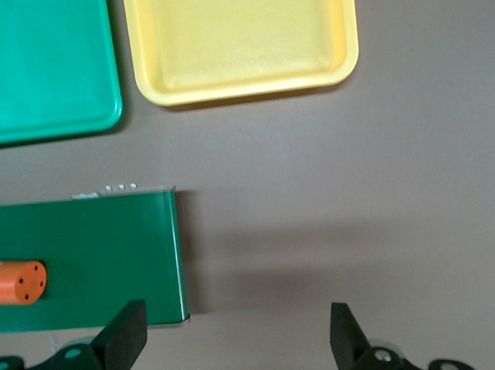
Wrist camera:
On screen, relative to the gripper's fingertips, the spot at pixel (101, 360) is lower.
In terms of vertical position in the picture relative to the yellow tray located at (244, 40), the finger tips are further down.
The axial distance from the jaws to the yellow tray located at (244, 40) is 10.0 in.
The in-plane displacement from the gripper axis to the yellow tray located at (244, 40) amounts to 0.4 in to the left and 8.9 in up.
